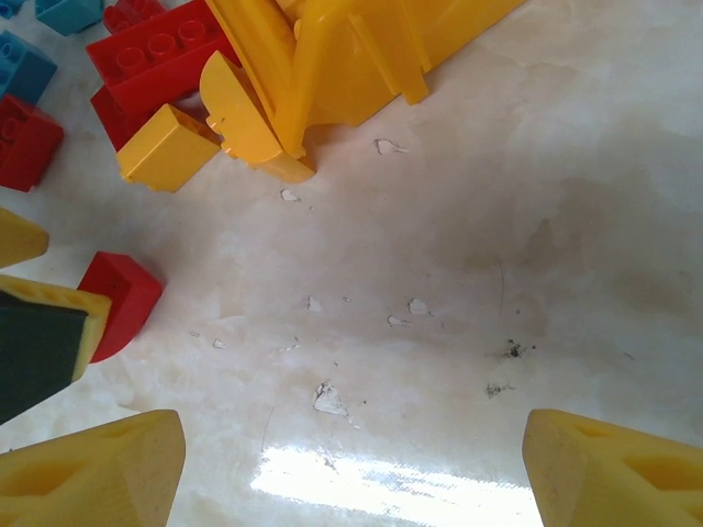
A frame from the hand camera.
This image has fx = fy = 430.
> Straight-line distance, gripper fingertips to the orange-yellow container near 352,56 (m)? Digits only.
0.116
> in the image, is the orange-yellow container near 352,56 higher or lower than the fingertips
higher
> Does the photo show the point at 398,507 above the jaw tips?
no
